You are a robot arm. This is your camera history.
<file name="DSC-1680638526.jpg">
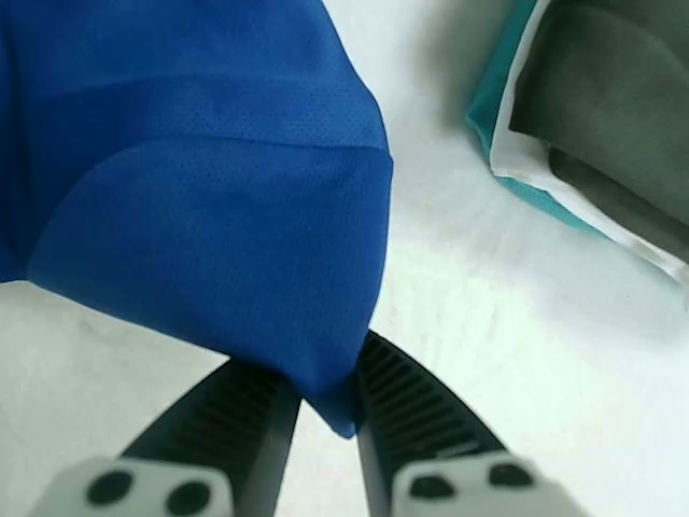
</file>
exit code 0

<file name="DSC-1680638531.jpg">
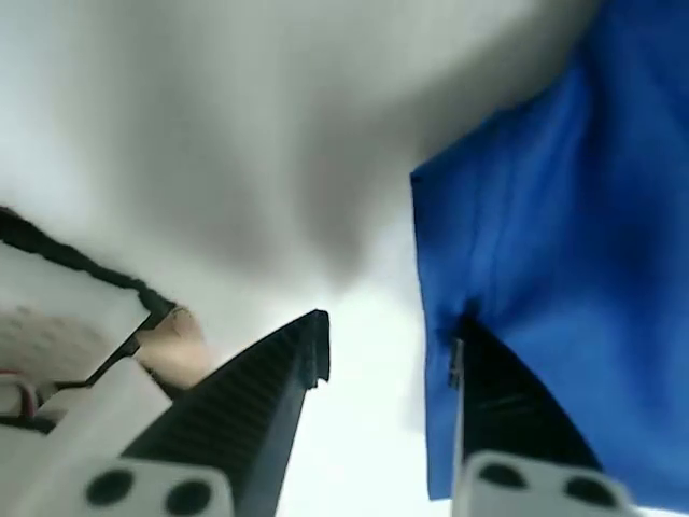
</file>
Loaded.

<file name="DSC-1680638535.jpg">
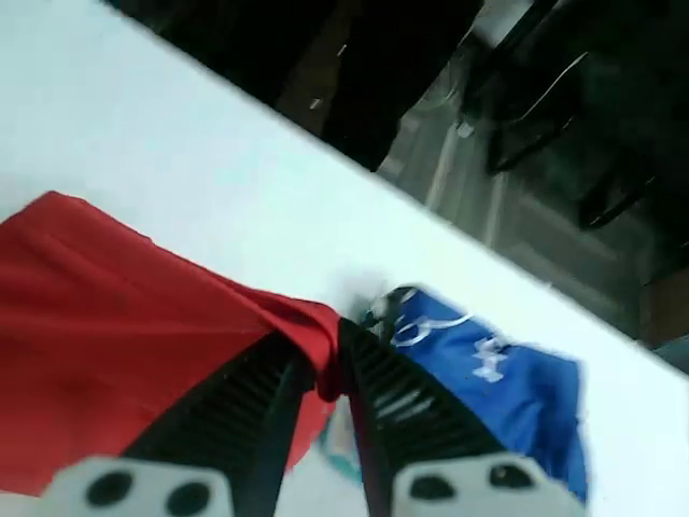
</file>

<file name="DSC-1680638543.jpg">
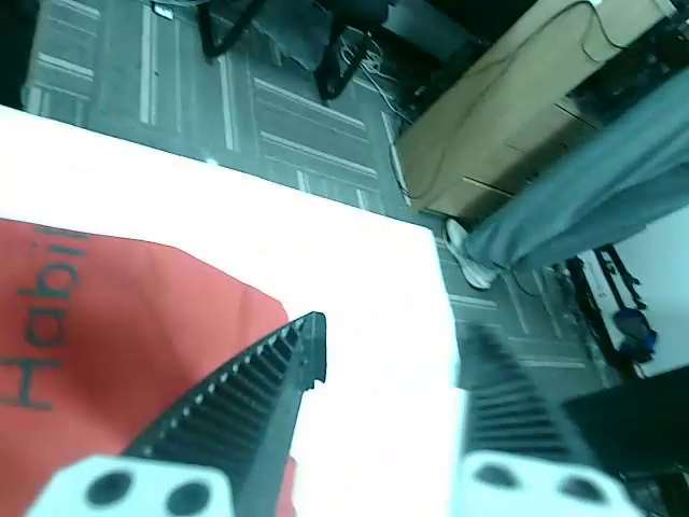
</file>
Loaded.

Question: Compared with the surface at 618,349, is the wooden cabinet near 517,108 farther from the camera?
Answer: No.

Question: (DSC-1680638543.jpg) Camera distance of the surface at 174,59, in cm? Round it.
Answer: Approx. 132 cm.

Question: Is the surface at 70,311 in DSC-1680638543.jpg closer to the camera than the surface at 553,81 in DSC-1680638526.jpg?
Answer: No.

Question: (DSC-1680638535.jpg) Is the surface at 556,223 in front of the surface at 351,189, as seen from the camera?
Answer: No.

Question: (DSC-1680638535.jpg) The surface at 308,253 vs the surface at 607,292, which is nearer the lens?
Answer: The surface at 308,253.

